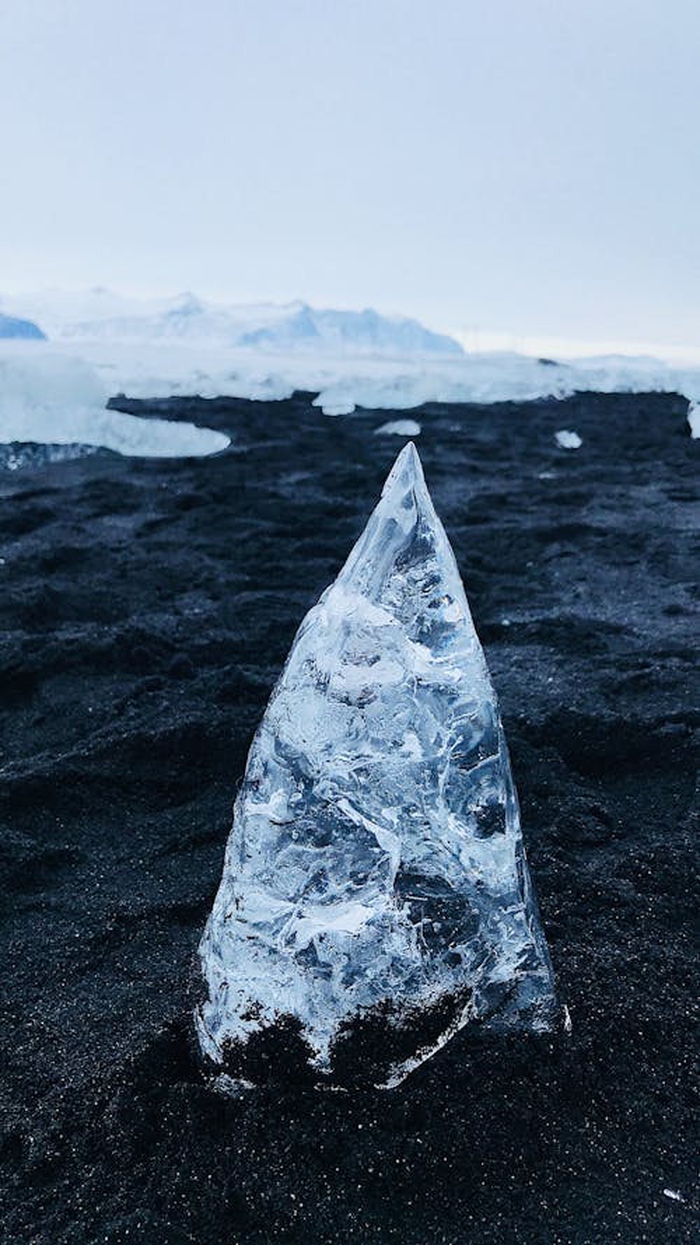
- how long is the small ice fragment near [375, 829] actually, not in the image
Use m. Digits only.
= 0.400
